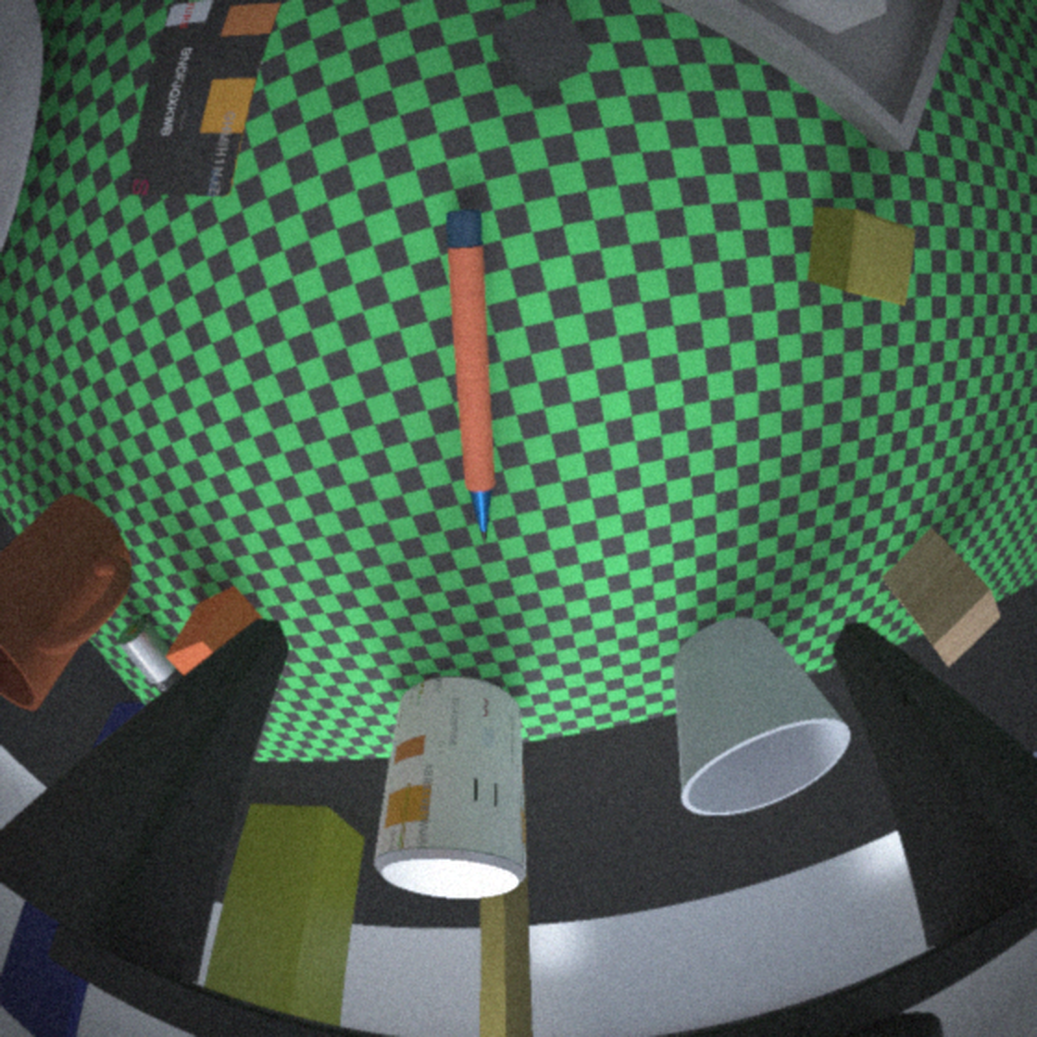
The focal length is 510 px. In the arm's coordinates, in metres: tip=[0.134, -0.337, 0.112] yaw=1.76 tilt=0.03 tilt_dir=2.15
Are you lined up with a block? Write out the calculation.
Block: at (541, 47)
Where the gripper would land: (538, 404)
Error right in the picture ~ -0.003 m
Error up in the picture ~ 0.129 m
Picture right, in the arm's axes = (cos(yaw), sin(yaw)) = (cos(1.76), sin(1.76)) = (-0.188, 0.982)
Picture up, in the arm's axes = (-sin(yaw), cos(yaw)) = (-0.982, -0.188)
Move = error right * picture right + error up * picture up = -0.003 * (-0.188, 0.982) + 0.129 * (-0.982, -0.188) = (-0.126, -0.027) m
New position = tip + move = (0.134, -0.337) + (-0.126, -0.027) = (0.008, -0.364) m
Distance to move = sqrt((-0.126)**2 + (-0.027)**2) = 0.129 m
Lined up (within 0.02 m)? 0.129 >= 0.02, so no
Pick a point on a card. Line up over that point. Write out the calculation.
Card: at (200, 97)
Where the gripper would land: (538, 404)
Error right in the picture ~ -0.130 m
Error up in the picture ~ 0.135 m
Picture right, in the arm's axes = (cos(yaw), sin(yaw)) = (cos(1.76), sin(1.76)) = (-0.188, 0.982)
Picture up, in the arm's axes = (-sin(yaw), cos(yaw)) = (-0.982, -0.188)
Move = error right * picture right + error up * picture up = -0.130 * (-0.188, 0.982) + 0.135 * (-0.982, -0.188) = (-0.108, -0.153) m
New position = tip + move = (0.134, -0.337) + (-0.108, -0.153) = (0.026, -0.490) m
Distance to move = sqrt((-0.108)**2 + (-0.153)**2) = 0.187 m
Lined up before the move (within 0.02 m)? 0.187 >= 0.02, so no
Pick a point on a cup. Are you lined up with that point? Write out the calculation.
Cup: at (743, 706)
Where the gripper would land: (538, 404)
Error right in the picture ~ 0.094 m
Error up in the picture ~ -0.113 m
Picture right, in the arm's axes = (cos(yaw), sin(yaw)) = (cos(1.76), sin(1.76)) = (-0.188, 0.982)
Picture up, in the arm's axes = (-sin(yaw), cos(yaw)) = (-0.982, -0.188)
Move = error right * picture right + error up * picture up = 0.094 * (-0.188, 0.982) + (-0.113) * (-0.982, -0.188) = (0.093, 0.114) m
New position = tip + move = (0.134, -0.337) + (0.093, 0.114) = (0.227, -0.223) m
Distance to move = sqrt(0.093**2 + 0.114**2) = 0.147 m
Lined up (within 0.02 m)? 0.147 >= 0.02, so no
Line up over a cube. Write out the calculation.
Cube: at (862, 254)
Where the gripper would land: (538, 404)
Error right in the picture ~ 0.109 m
Error up in the picture ~ 0.075 m
Picture right, in the arm's axes = (cos(yaw), sin(yaw)) = (cos(1.76), sin(1.76)) = (-0.188, 0.982)
Picture up, in the arm's axes = (-sin(yaw), cos(yaw)) = (-0.982, -0.188)
Move = error right * picture right + error up * picture up = 0.109 * (-0.188, 0.982) + 0.075 * (-0.982, -0.188) = (-0.094, 0.093) m
New position = tip + move = (0.134, -0.337) + (-0.094, 0.093) = (0.040, -0.244) m
Distance to move = sqrt((-0.094)**2 + 0.093**2) = 0.132 m
Lined up before the move (within 0.02 m)? 0.132 >= 0.02, so no
